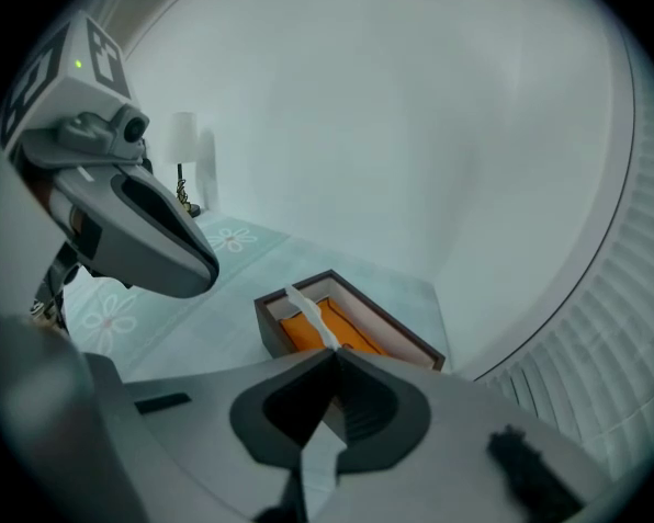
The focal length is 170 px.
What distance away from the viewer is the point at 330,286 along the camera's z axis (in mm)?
258

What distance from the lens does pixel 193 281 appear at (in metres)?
0.078

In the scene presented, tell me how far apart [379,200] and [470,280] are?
28.9 centimetres

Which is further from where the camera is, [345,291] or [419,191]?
[419,191]

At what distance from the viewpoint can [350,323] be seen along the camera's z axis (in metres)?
0.212

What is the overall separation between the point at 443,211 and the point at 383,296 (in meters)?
0.266

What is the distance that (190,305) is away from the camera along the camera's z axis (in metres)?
0.258

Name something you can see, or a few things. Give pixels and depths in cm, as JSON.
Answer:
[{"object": "tissue box", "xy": [408, 340], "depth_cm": 18.7}]

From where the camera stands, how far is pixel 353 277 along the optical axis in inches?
16.28

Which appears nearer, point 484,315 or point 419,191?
point 484,315

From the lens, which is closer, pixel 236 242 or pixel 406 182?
pixel 406 182

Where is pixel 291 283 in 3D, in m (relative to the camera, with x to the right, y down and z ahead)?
(-0.078, 0.048, 0.358)

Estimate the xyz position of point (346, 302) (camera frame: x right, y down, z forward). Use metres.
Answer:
(0.029, 0.062, 0.247)

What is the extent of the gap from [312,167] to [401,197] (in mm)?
250

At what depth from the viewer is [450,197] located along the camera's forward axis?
33.3cm

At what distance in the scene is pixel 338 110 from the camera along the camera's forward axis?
326mm

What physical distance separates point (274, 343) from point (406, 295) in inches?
13.30

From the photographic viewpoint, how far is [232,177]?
52.1cm
